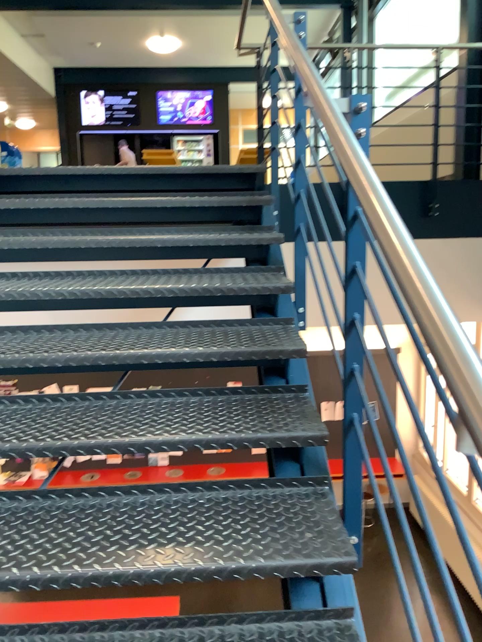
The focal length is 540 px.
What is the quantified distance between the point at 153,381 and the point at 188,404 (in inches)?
7.1

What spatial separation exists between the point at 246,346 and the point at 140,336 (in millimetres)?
352

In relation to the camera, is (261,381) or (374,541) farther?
(261,381)

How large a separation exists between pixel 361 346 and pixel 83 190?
6.17ft

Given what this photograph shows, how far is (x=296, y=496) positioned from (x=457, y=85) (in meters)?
3.91

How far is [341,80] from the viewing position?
12.3 feet

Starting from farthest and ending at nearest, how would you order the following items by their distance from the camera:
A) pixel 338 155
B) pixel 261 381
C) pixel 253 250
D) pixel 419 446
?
pixel 253 250, pixel 261 381, pixel 419 446, pixel 338 155

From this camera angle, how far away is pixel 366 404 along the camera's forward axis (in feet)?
4.63

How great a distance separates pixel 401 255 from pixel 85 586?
3.23 feet

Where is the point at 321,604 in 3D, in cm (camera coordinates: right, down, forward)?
(19, 68, 126)

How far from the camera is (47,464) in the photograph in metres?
1.49

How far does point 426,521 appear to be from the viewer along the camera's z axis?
951 mm

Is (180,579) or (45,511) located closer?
(180,579)

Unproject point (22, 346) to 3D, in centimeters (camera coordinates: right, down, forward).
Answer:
(-68, 10, 169)

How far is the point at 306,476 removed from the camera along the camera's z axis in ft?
4.99

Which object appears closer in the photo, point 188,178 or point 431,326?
point 431,326

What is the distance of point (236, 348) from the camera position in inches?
68.1

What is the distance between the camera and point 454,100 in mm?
4211

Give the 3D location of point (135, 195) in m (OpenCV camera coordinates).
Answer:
(-0.53, -0.60, 2.72)

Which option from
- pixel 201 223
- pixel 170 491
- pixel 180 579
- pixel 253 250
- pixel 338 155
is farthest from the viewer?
pixel 201 223

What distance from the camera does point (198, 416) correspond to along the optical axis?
5.08 feet

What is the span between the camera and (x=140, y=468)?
1.49 meters

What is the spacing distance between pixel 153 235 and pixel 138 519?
1.28m
